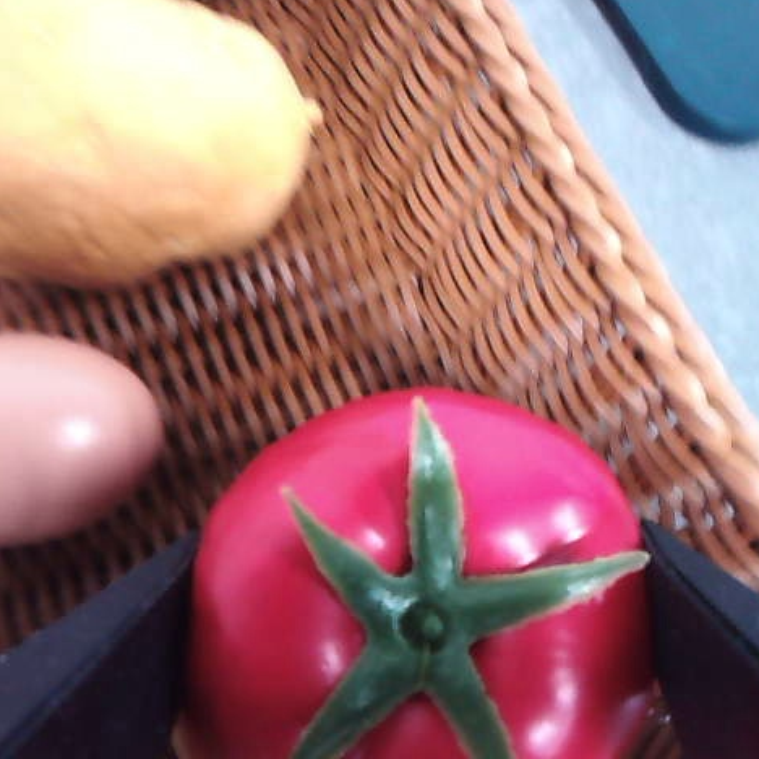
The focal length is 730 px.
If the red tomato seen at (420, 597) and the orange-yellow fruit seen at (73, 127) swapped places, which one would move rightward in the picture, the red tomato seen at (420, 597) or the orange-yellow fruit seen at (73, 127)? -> The orange-yellow fruit
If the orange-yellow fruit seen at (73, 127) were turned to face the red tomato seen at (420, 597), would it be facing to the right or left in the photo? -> Right
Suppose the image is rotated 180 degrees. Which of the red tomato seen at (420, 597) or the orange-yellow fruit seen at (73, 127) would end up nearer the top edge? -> The red tomato
